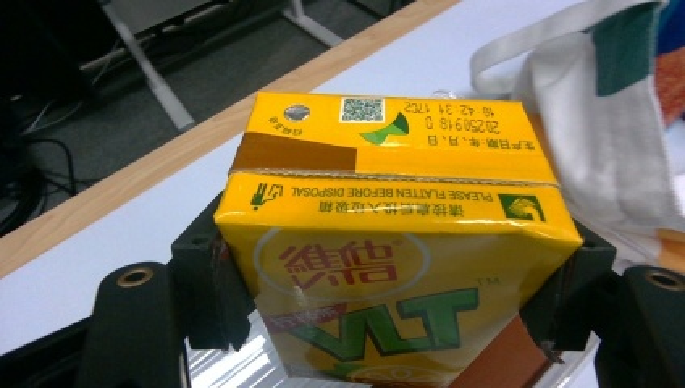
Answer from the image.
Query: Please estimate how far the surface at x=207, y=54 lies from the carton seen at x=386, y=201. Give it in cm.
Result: About 187.4 cm
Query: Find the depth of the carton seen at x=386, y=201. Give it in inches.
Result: About 2.8 in
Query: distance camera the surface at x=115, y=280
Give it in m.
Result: About 0.066 m
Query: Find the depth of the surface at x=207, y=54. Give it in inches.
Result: About 66.4 in
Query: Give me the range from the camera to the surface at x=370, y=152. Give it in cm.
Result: About 7.9 cm
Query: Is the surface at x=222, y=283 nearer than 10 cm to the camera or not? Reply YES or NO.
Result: YES
